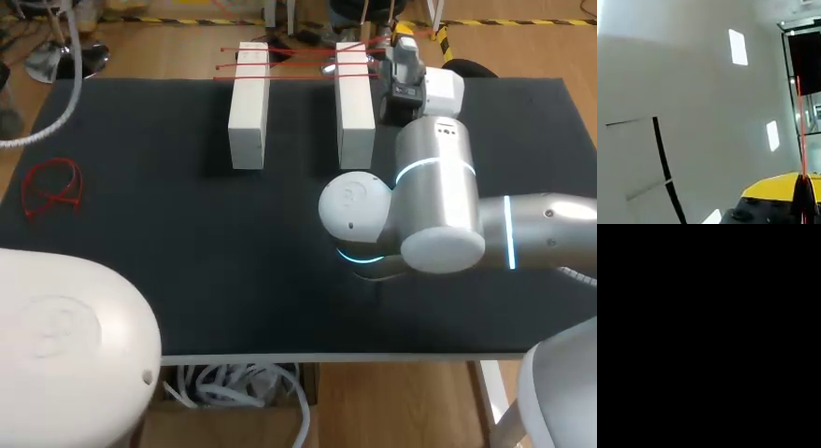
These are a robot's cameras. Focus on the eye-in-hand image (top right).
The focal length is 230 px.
Prompt: How far is the surface at (711,179) from where the picture was taken?
Response: In camera coordinates, the surface at (711,179) has a depth of 2.73 m.

Prompt: How far is the surface at (733,35) from where the picture was taken?
Response: In camera coordinates, the surface at (733,35) has a depth of 3.66 m.

Prompt: How far is the surface at (776,148) from where the picture was taken?
Response: In camera coordinates, the surface at (776,148) has a depth of 4.83 m.

Prompt: How far is the surface at (815,75) from where the picture was taken?
Response: In camera coordinates, the surface at (815,75) has a depth of 1.98 m.

